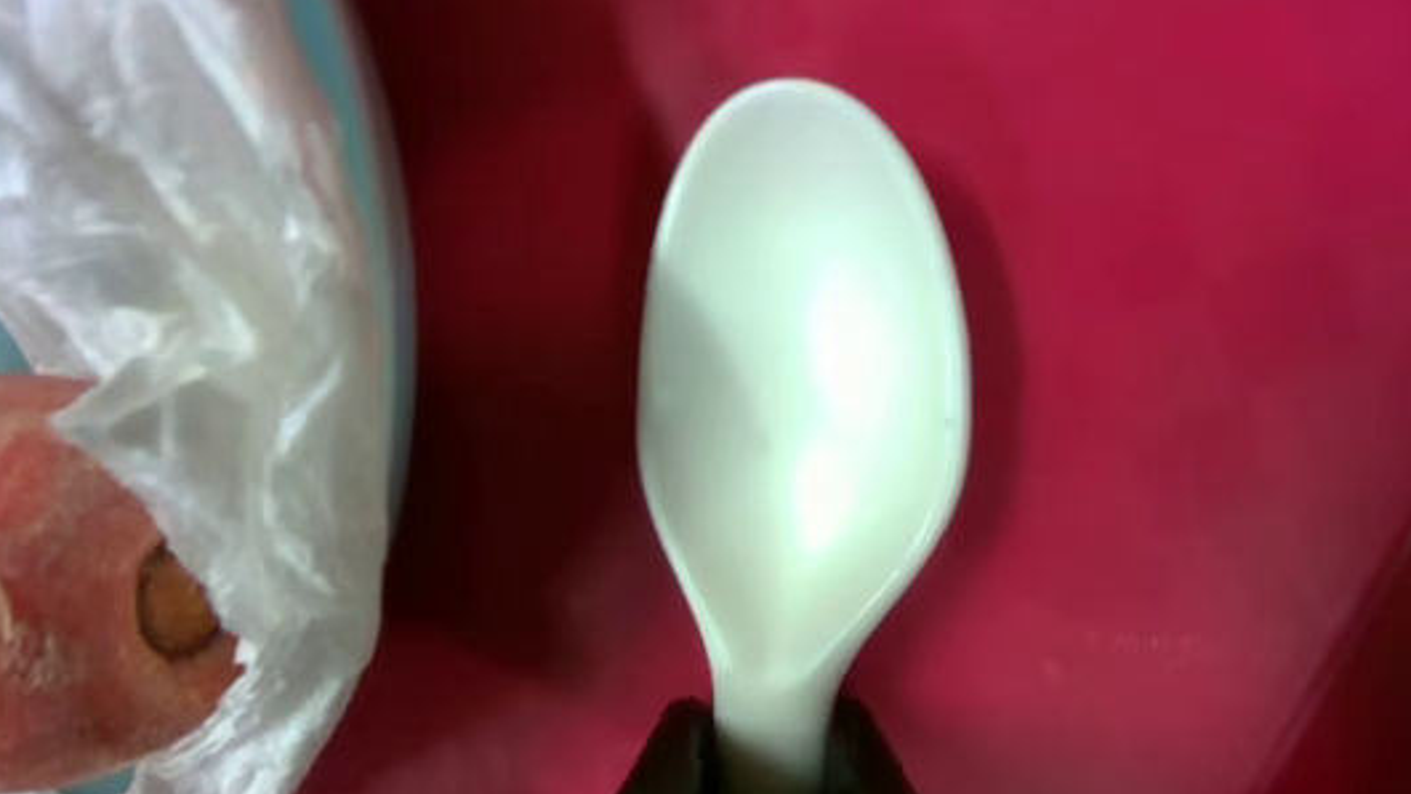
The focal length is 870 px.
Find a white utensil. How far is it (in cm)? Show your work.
Location: (807, 353)
Edges: (648, 494), (957, 494)
Apparent span = 957 - 648 = 309 px
Real span: about 3.2 cm
Depth = focal length * real span / apparent span = 870 * 3.2 / 309 = 9.0 cm
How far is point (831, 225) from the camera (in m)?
0.09
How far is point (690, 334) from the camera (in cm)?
8.9
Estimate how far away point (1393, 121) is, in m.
0.08
